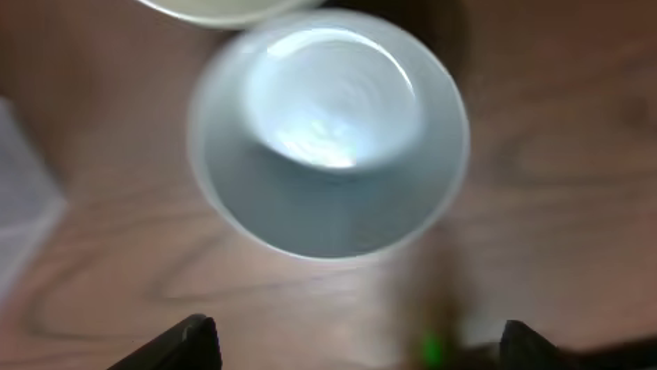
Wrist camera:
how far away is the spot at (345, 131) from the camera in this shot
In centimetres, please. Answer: 24.1 centimetres
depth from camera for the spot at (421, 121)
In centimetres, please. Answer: 23.3 centimetres
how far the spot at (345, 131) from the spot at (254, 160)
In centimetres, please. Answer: 5.1 centimetres
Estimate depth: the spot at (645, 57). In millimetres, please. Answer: 218 millimetres
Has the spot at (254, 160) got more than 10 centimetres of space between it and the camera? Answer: yes
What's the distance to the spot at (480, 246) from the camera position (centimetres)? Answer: 28.0 centimetres
